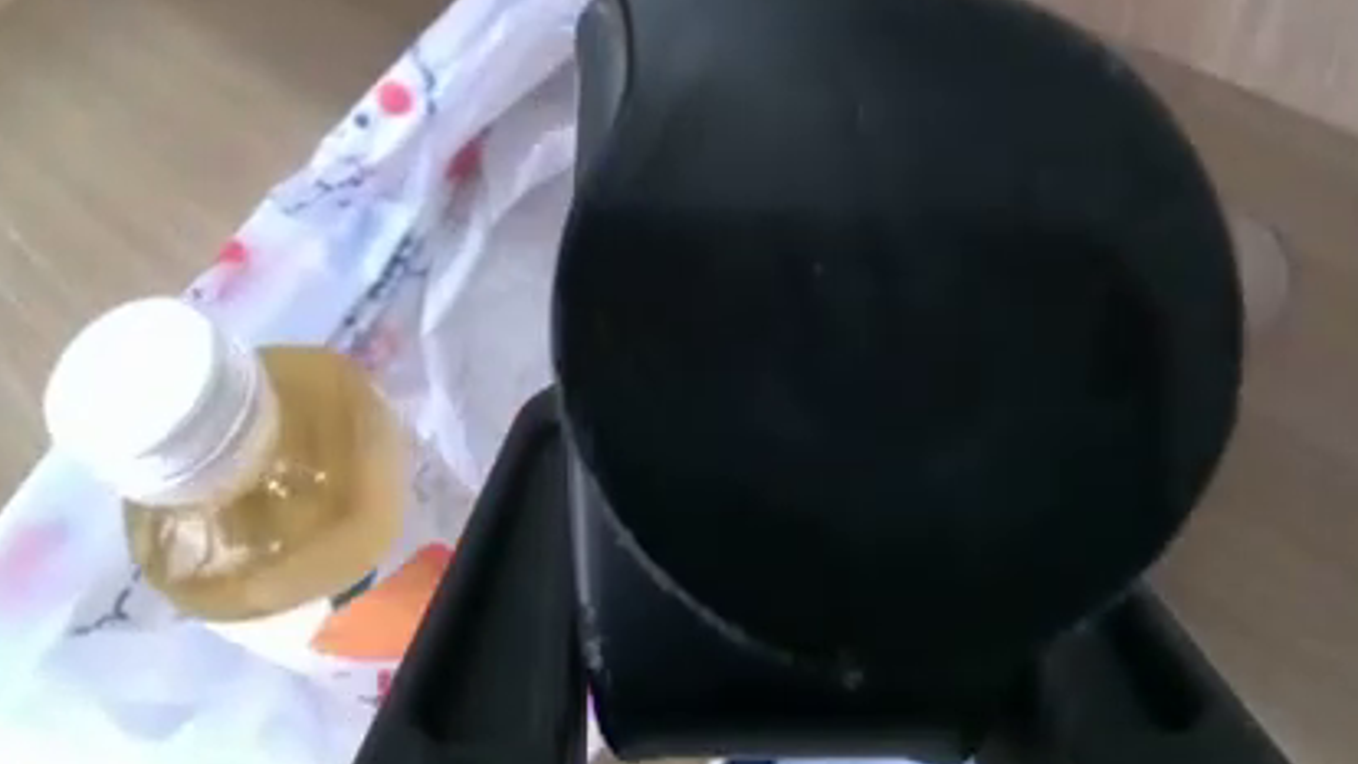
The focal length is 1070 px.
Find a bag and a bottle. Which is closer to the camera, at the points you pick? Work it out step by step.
Bag: pixel (159, 745), depth: about 29.0 cm
Bottle: pixel (247, 444), depth: about 22.1 cm
Compare the depths: 22.1 < 29.0
Answer: bottle
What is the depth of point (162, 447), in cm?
20.5
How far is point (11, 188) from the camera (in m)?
0.524
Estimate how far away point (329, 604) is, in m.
0.253
